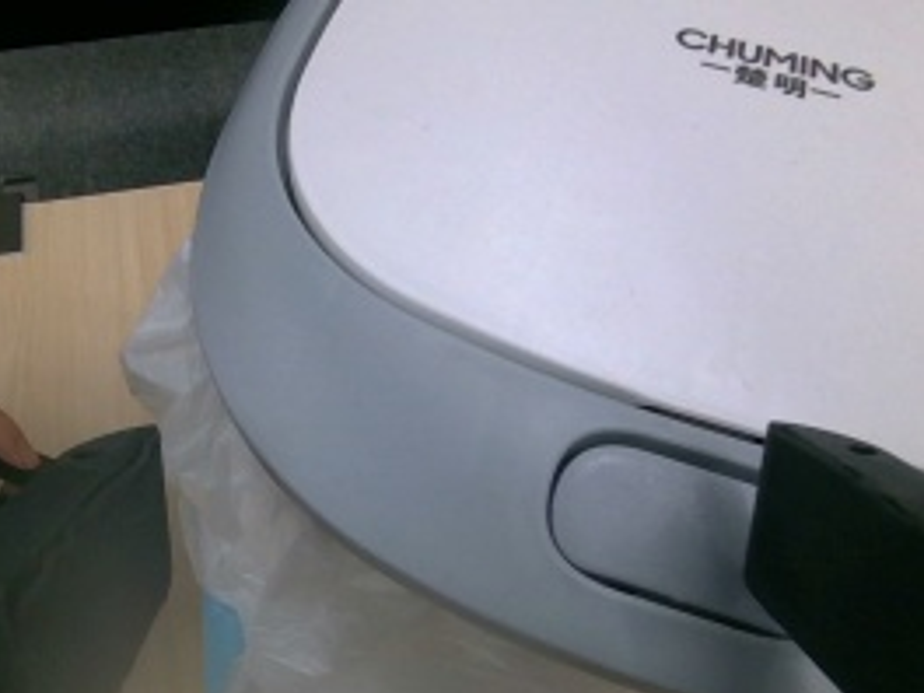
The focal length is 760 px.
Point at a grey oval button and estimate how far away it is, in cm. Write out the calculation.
Location: (652, 516)
Opposite edges: (655, 601), (698, 471)
Span in pixels = √((698 − 655)² + (601 − 471)²) = 137 px
Physical span ≈ 1.9 cm
Distance = focal length × physical span ÷ span in pixels = 760 × 1.9 ÷ 137 = 10.5 cm
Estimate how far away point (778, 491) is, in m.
0.08
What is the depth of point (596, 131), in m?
0.14
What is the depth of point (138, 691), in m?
0.33
